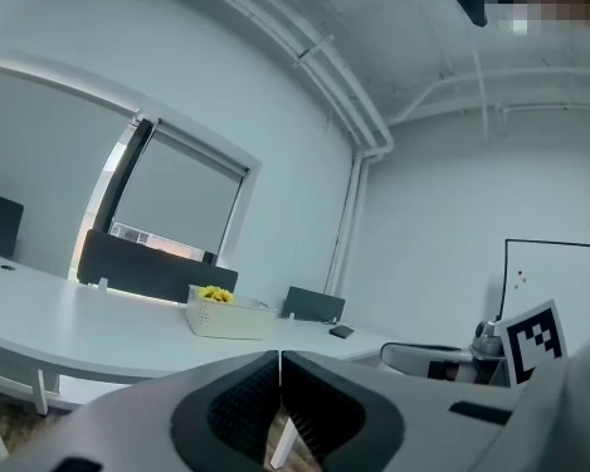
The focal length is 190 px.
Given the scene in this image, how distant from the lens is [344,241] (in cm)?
189.0

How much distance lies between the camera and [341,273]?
6.157ft

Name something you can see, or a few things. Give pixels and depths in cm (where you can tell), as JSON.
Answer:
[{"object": "flowers", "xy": [211, 296]}, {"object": "basket", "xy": [230, 319], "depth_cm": 63.0}]

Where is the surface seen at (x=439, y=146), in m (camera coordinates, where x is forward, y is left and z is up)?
(1.820, -1.619, 1.033)

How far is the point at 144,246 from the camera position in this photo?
712mm

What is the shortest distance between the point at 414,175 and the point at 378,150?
19.15 inches

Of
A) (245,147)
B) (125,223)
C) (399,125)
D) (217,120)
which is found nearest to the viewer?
(125,223)

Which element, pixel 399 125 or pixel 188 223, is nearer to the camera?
pixel 188 223

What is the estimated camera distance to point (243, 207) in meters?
1.241

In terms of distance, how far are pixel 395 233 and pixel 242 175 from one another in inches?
61.03

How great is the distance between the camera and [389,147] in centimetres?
197.6

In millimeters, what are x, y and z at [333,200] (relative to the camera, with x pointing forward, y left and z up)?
(1898, -389, 354)

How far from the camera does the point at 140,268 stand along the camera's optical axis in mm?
696

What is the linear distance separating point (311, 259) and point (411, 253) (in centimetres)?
97.5

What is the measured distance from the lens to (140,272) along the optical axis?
2.274 feet

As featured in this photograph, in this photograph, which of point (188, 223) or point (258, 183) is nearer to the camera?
point (188, 223)

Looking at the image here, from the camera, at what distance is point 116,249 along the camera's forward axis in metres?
0.627

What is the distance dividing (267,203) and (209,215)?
40.3 cm
